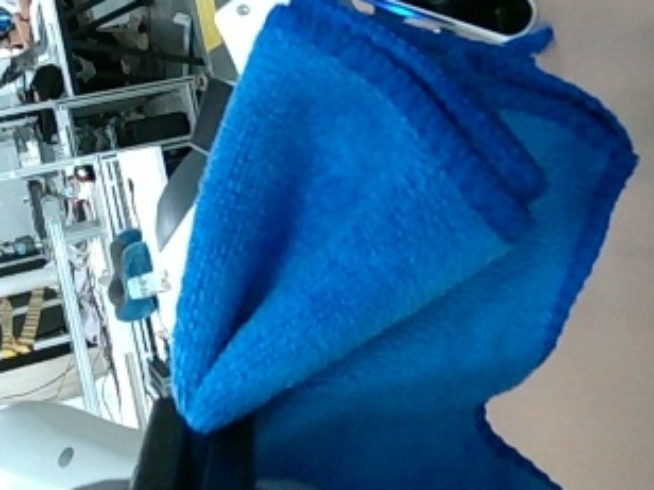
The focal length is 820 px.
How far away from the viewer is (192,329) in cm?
15.5

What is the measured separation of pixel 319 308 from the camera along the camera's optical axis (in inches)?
6.02

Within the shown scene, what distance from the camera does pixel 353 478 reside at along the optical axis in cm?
16.6

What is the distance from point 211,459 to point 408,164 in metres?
0.062

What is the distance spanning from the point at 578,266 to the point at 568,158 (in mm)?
22

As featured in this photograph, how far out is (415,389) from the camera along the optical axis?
16.7 cm

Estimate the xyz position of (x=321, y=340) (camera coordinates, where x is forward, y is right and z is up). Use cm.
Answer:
(15.2, -0.1, -1.7)

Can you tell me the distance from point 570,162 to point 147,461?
96 mm

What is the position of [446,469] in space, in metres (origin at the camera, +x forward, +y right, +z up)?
(0.173, 0.023, -0.044)

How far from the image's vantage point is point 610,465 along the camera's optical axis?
0.679m

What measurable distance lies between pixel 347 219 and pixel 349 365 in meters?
0.028

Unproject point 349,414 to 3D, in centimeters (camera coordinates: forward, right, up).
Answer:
(16.4, 0.4, -3.2)

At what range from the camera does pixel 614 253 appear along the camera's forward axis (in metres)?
0.615

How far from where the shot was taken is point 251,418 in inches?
6.07

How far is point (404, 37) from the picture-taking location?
0.518 ft

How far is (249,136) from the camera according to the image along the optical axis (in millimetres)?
156

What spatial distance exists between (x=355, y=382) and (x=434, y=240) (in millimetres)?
33

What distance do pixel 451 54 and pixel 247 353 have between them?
69 mm
